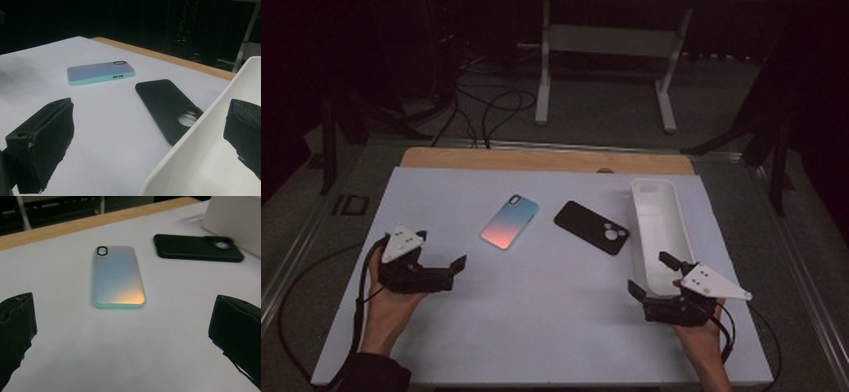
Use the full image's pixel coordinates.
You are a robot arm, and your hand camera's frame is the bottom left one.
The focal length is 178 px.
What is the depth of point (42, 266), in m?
0.302
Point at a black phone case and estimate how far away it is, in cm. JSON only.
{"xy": [197, 247], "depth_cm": 34.5}
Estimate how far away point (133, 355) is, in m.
0.200
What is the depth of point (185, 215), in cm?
47.4
